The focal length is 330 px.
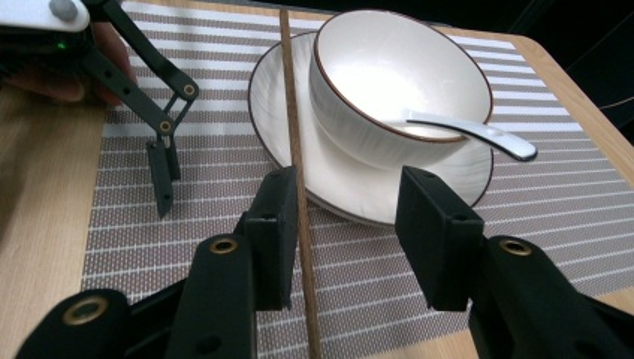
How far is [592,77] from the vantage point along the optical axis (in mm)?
1077

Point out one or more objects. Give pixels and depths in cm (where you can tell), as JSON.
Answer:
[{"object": "white plate", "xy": [352, 192], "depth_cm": 21.6}, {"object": "brown wooden chopstick", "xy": [295, 160]}]

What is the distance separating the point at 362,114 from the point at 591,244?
0.230 m

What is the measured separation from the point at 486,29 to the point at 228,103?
1315 millimetres

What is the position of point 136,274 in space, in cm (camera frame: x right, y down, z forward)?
(-9.2, 4.9, 16.5)

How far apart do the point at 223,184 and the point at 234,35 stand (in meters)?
0.158

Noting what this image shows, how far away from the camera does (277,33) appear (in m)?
0.307

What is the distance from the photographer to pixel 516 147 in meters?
0.151

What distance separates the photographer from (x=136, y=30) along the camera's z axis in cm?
14.9

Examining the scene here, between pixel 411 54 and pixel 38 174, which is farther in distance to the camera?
pixel 411 54

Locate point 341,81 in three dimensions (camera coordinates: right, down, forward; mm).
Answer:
(17, -67, 223)

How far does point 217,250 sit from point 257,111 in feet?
0.500

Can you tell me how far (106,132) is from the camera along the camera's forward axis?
0.205 metres

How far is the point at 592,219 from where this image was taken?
0.272 m

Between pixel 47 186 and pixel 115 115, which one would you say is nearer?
pixel 47 186

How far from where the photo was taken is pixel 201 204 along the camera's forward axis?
0.194 metres

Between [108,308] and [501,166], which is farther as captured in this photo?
[501,166]

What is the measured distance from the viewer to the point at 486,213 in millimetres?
246
